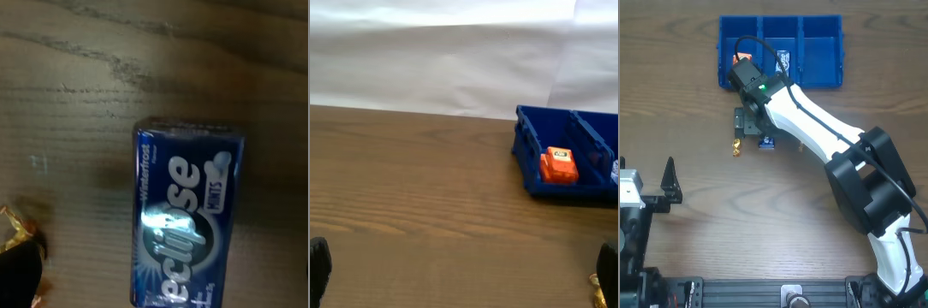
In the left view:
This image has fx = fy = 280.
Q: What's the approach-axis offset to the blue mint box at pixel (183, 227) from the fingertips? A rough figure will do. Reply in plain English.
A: 6 millimetres forward.
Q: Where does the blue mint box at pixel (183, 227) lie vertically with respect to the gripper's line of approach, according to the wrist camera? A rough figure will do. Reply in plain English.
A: Approximately 2 millimetres up.
